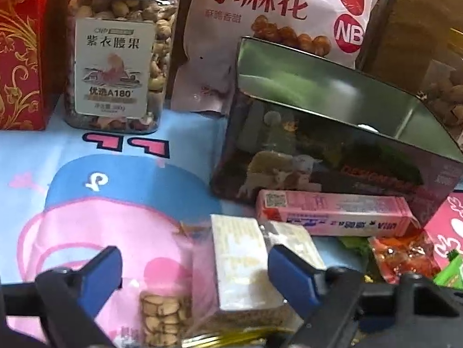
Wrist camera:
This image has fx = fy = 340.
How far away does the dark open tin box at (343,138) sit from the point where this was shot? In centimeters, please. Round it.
It's about 21 cm away.
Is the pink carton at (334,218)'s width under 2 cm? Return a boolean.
False
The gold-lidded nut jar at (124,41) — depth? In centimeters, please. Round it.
That's 25 cm.
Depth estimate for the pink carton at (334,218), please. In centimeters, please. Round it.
Maybe 22 cm.
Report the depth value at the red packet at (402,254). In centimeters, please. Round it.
Depth: 21 cm.
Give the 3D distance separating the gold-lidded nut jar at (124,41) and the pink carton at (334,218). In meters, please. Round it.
Close to 0.21 m.
